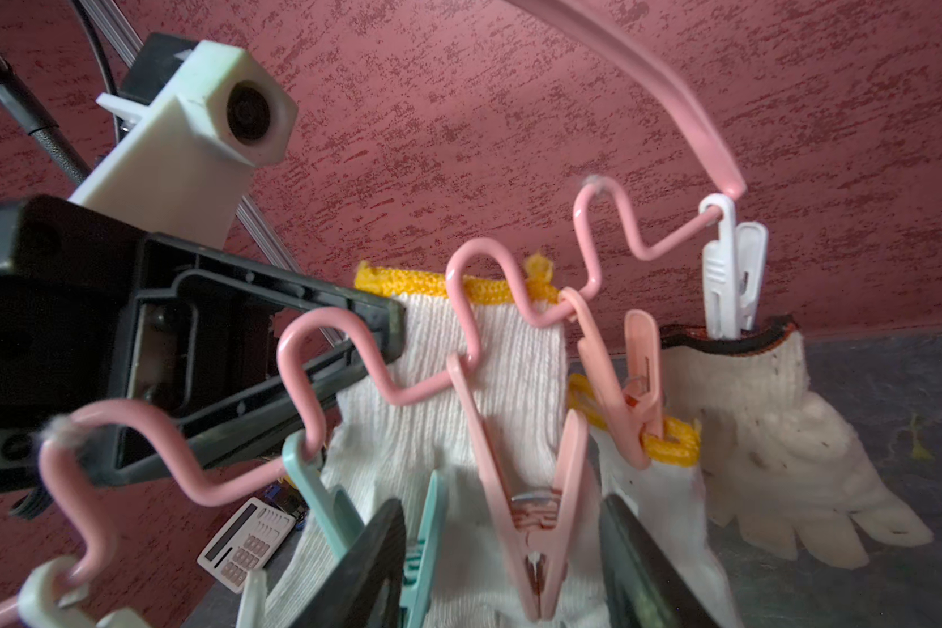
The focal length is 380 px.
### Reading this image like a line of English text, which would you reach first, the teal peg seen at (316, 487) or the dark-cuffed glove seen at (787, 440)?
the teal peg

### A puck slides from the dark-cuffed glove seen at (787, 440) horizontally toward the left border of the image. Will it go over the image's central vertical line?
yes

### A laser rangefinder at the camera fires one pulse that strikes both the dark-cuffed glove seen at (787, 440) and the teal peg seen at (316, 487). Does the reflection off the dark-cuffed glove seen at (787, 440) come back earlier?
no

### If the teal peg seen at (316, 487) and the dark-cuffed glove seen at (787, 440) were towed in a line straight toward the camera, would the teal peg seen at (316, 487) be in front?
yes

